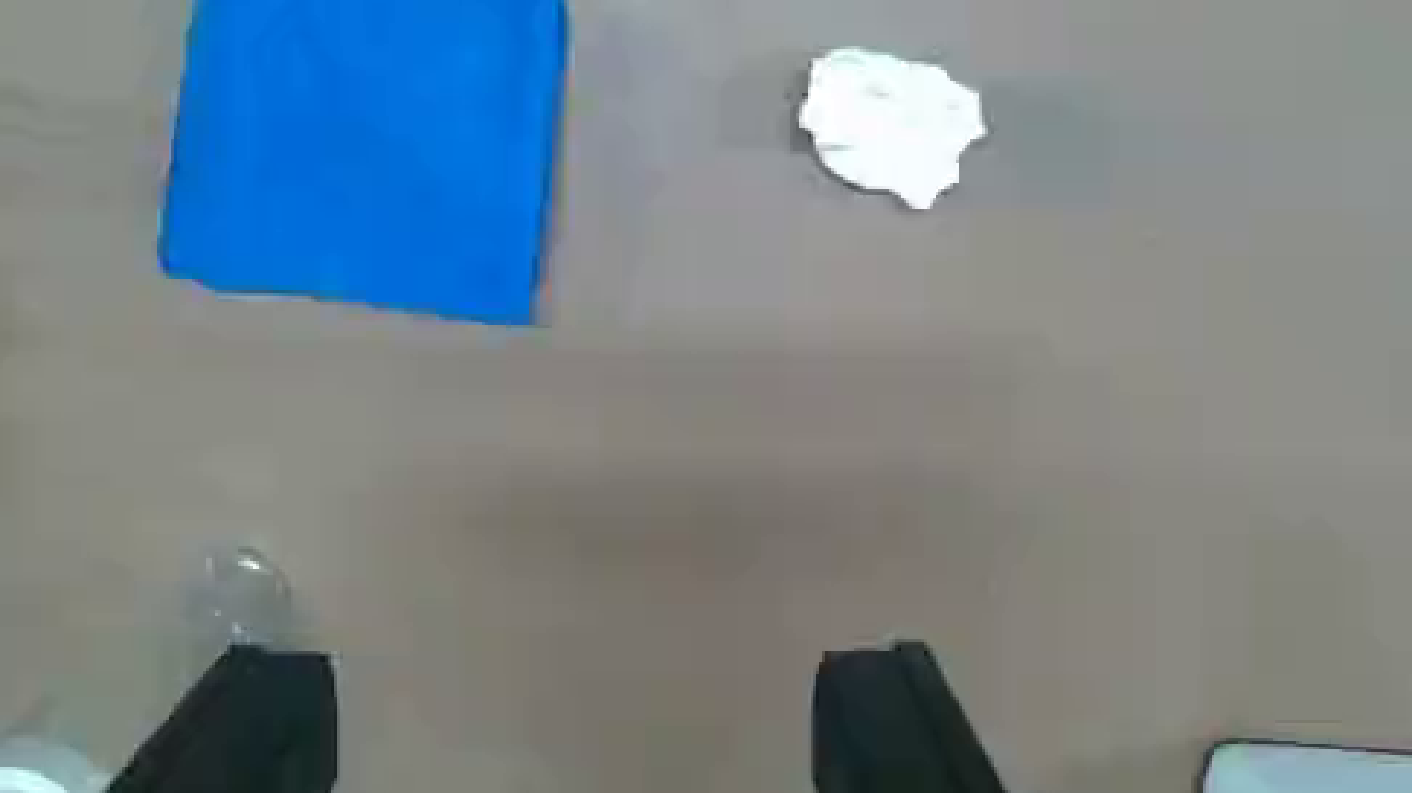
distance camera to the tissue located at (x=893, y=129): 22in
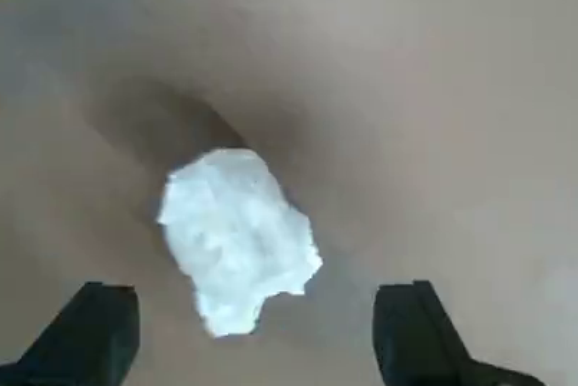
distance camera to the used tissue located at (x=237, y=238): 10in
